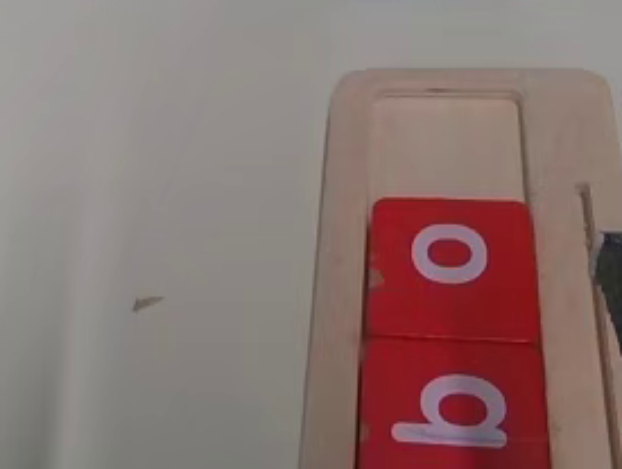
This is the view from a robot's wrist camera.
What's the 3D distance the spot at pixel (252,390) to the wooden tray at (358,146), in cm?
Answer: Roughly 5.8cm.
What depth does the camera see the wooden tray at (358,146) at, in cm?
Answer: Its depth is about 19.0cm.
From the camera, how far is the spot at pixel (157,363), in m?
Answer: It's 0.169m away.
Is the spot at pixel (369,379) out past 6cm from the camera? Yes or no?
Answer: Yes.
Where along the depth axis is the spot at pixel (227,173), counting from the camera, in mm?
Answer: The camera is 192mm from the spot at pixel (227,173).
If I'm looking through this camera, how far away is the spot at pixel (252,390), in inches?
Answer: It's roughly 6.5in from the lens.
